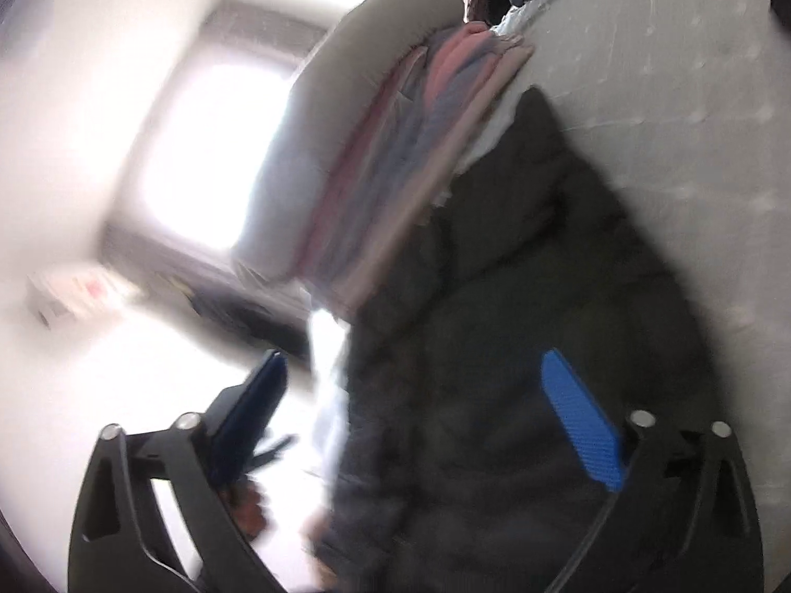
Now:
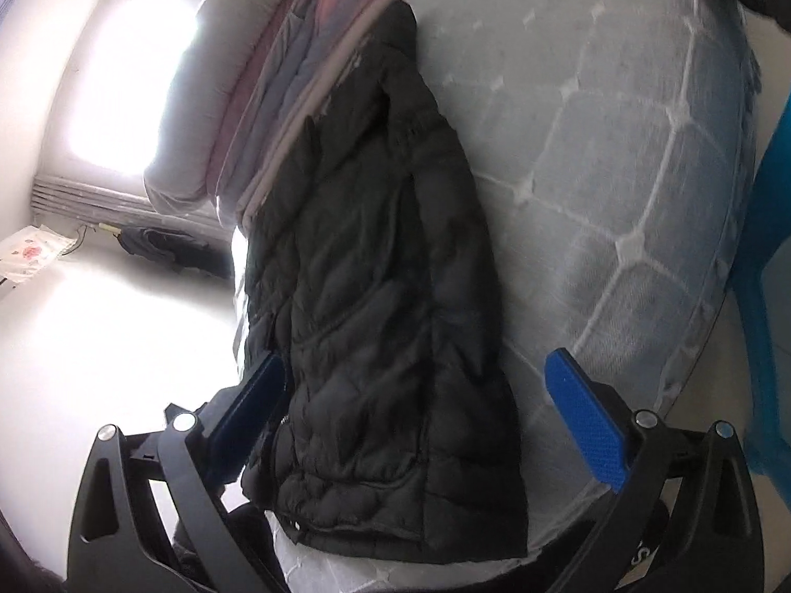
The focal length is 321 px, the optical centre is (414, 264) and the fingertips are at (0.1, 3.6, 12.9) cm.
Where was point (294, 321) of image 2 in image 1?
[438, 442]
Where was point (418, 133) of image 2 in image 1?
[619, 246]
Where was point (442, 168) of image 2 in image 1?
[656, 290]
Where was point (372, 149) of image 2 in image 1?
[545, 257]
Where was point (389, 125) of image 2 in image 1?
[568, 232]
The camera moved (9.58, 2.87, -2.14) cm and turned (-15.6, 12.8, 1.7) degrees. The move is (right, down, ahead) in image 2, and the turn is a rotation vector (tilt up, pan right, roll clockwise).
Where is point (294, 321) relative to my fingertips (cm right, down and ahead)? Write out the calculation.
In image 1: (438, 442)
Lens distortion: too large to triangulate
Depth by eye ≈ 31.4 cm
Right of the camera ≈ -12.5 cm
Down from the camera ≈ 5.9 cm
Offset = (right, down, depth) - fingertips = (-12.5, 5.9, 31.4) - (0.1, 3.6, 12.9) = (-12.6, 2.3, 18.5) cm
If I closed now, would that point be between the fingertips? no
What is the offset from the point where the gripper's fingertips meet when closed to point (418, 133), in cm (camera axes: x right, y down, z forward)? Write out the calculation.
In image 1: (619, 246)
Lens distortion: too large to triangulate
Depth by eye ≈ 24.0 cm
Right of the camera ≈ 0.3 cm
Down from the camera ≈ -10.4 cm
Offset = (right, down, depth) - fingertips = (0.3, -10.4, 24.0) - (0.1, 3.6, 12.9) = (0.2, -14.0, 11.1) cm
If I closed now, would that point be between the fingertips? no
